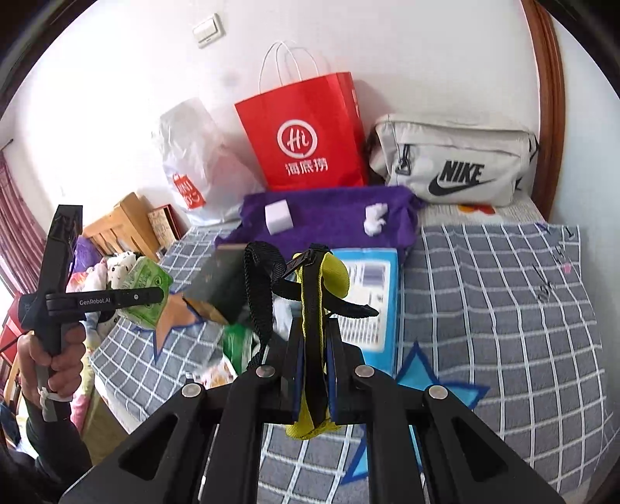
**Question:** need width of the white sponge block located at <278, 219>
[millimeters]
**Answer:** 51

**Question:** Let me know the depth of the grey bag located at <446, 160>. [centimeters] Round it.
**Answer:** 36

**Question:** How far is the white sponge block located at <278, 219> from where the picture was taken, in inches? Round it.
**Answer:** 18

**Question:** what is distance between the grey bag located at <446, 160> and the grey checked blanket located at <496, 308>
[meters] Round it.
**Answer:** 0.28

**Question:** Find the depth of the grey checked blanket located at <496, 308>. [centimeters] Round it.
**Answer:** 24

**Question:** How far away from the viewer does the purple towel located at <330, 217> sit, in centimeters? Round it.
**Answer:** 47

